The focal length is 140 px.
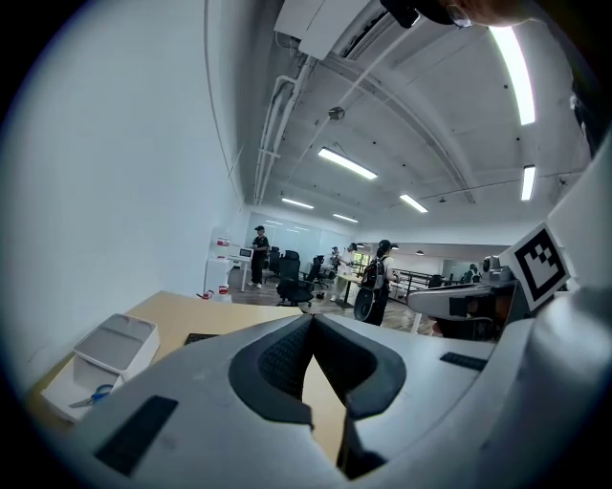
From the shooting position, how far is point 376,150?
2631 millimetres

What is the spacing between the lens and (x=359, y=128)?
7.129 ft

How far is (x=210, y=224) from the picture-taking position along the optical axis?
1.638 m

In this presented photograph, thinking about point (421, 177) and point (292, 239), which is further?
point (292, 239)

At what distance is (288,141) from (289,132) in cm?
33.7

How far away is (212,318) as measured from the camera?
61.9 cm

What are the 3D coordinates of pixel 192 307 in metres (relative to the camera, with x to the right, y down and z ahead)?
(-0.659, 0.361, 0.650)

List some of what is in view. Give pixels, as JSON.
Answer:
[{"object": "box", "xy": [111, 349]}, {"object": "scissors", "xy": [97, 393]}]

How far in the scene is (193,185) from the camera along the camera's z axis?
933 millimetres

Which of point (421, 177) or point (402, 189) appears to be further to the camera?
point (402, 189)

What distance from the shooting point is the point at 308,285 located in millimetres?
2591

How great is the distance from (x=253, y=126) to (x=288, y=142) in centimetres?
102.9

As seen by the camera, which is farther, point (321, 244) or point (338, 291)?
point (321, 244)

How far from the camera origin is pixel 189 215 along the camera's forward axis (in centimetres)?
100.1

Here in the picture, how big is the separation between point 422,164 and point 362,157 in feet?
4.529

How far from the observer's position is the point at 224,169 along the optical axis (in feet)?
5.207

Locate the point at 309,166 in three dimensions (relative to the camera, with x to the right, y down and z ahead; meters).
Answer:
(0.007, -2.224, 3.872)

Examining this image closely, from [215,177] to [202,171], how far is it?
0.408 m
